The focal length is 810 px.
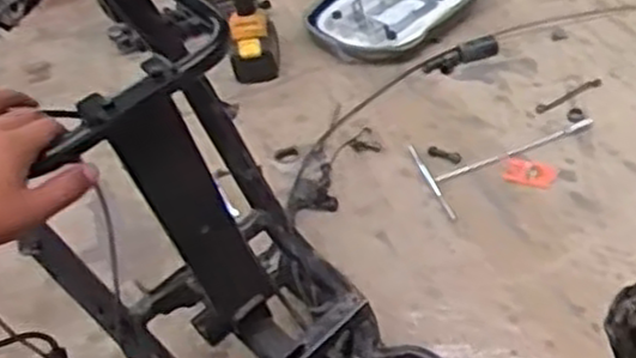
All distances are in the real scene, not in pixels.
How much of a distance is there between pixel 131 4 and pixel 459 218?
528 mm

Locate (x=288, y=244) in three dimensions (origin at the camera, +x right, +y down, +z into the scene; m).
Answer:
(-0.030, 0.074, 0.952)

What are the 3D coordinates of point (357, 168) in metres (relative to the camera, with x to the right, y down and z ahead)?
(0.063, -0.017, 1.238)

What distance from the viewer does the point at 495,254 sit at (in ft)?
3.551

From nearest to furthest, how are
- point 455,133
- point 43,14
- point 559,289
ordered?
point 559,289 < point 455,133 < point 43,14

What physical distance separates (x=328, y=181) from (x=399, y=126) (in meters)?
0.170

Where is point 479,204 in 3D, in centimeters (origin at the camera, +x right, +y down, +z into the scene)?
(23.7, 3.7, 117.0)

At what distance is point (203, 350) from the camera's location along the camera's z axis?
39.98 inches

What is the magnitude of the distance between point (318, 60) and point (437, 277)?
1.844ft

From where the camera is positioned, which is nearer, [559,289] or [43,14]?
[559,289]

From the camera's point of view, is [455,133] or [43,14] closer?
[455,133]

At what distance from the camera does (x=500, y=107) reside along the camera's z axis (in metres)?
1.307

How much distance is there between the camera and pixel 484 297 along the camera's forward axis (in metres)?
1.027

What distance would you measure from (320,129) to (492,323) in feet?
1.606

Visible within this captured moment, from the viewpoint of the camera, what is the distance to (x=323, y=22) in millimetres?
1512

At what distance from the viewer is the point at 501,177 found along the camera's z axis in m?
1.194

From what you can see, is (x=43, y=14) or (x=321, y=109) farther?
(x=43, y=14)

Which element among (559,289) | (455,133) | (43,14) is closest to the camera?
(559,289)

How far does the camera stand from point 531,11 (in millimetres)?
1522

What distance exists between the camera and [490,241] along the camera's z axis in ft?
3.618

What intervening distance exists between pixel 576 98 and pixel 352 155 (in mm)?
385

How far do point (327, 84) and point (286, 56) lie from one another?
11.0 centimetres

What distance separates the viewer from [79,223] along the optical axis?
4.000 ft
